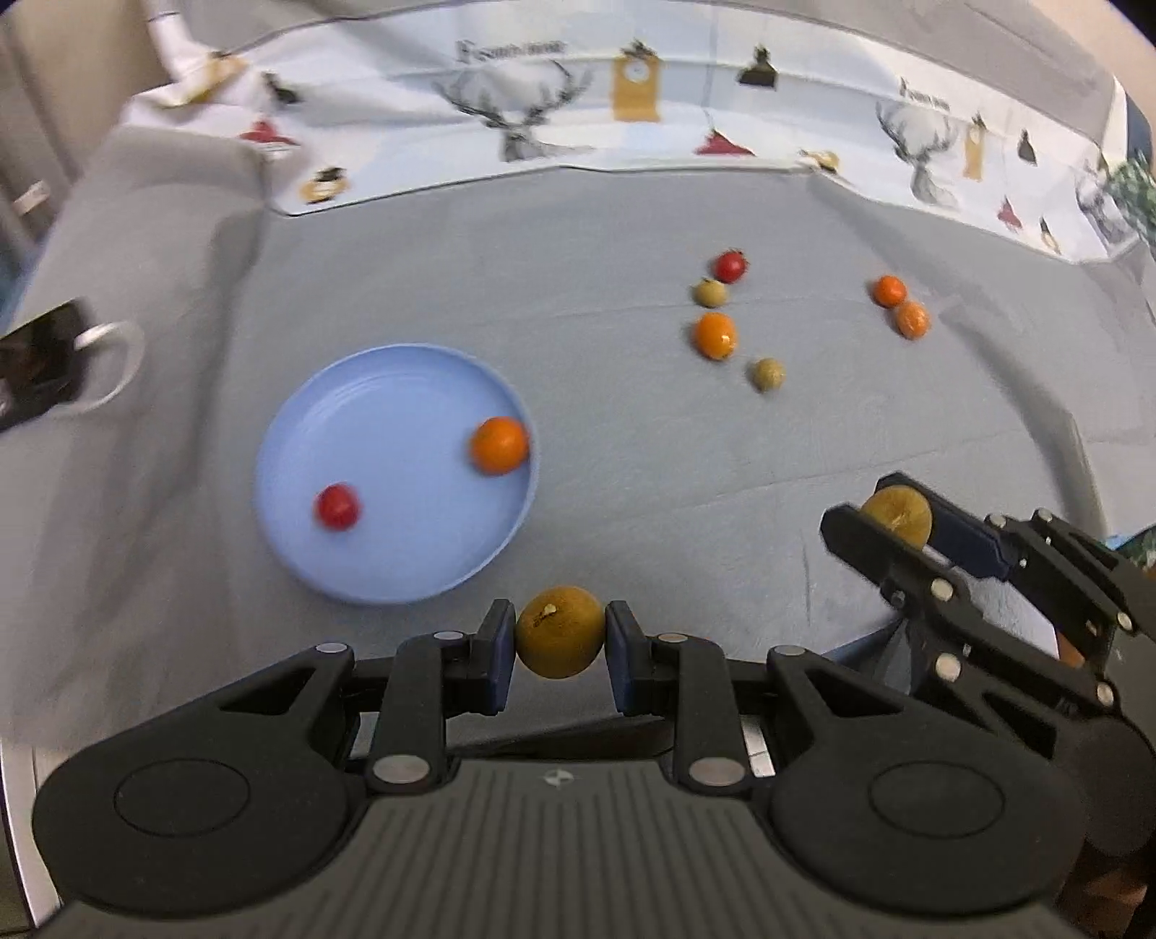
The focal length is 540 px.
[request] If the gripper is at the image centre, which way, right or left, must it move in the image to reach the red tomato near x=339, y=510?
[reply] left
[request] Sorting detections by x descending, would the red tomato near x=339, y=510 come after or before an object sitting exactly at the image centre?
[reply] after
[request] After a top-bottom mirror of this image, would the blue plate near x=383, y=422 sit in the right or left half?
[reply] left
